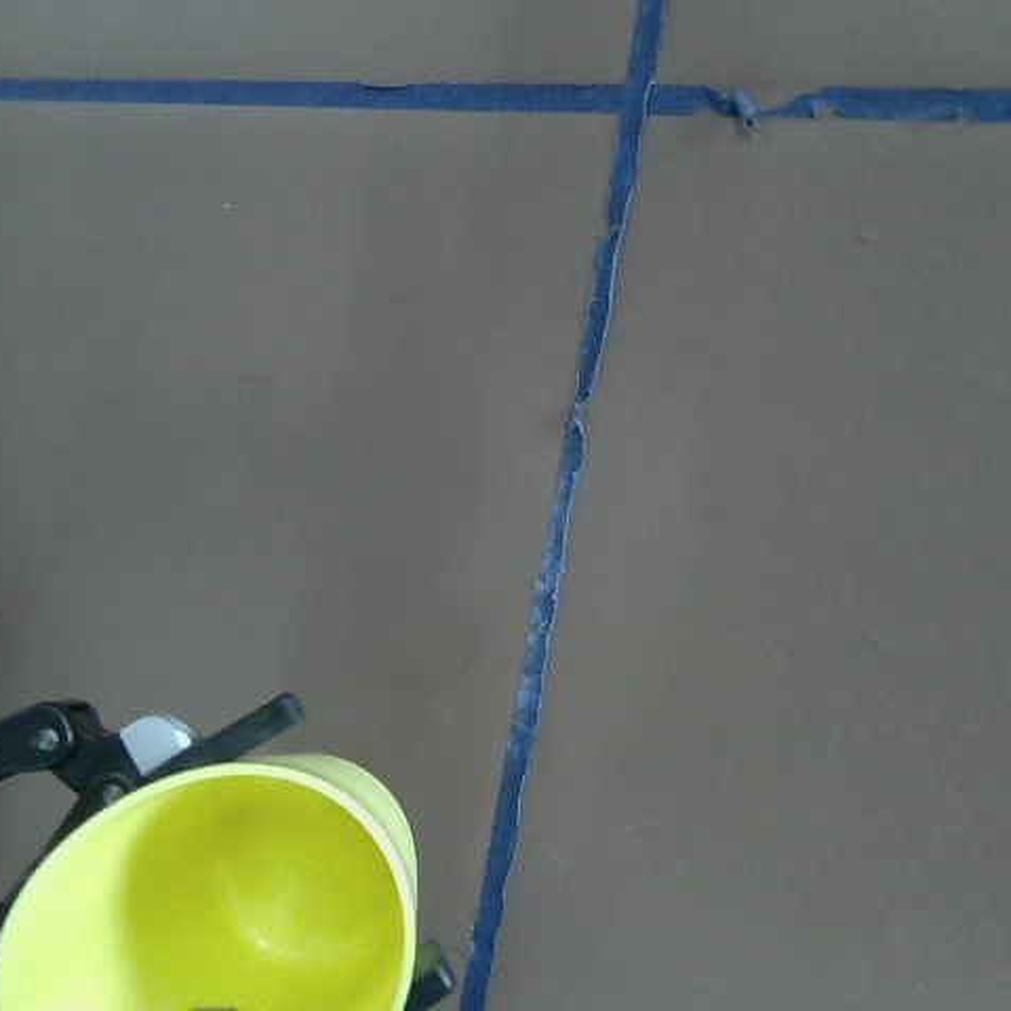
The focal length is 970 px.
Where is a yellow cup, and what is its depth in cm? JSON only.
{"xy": [251, 885], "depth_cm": 24.6}
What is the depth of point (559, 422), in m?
0.35
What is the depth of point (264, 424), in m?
0.40
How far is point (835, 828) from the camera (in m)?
0.31
